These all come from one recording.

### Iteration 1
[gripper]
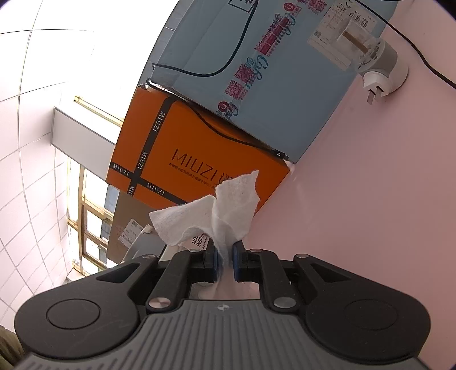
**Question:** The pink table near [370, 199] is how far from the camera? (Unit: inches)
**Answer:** I'd estimate 5.7 inches.

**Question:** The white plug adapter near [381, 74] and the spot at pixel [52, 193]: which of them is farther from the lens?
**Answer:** That's the spot at pixel [52, 193].

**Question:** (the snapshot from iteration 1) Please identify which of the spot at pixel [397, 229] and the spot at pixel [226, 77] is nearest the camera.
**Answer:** Pretty sure it's the spot at pixel [397, 229].


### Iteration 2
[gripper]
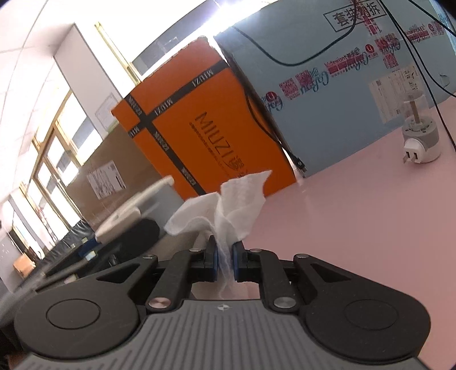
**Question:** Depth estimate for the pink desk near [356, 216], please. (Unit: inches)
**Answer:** Somewhere near 8.1 inches.

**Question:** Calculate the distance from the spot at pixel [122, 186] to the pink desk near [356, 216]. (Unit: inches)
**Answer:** approx 19.4 inches

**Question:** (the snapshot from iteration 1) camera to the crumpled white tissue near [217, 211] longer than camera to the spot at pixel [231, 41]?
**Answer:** Nope

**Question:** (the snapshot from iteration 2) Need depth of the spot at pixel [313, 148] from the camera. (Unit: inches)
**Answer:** 12.5 inches or so.

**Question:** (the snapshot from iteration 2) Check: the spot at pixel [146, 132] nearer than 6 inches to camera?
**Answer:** Nope

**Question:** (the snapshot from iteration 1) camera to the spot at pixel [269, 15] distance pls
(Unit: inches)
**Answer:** It's 9.0 inches away.

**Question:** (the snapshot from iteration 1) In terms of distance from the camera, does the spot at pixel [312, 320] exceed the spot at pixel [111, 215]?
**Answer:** Nope

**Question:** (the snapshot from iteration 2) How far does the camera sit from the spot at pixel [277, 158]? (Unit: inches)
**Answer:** The depth is 13.3 inches.

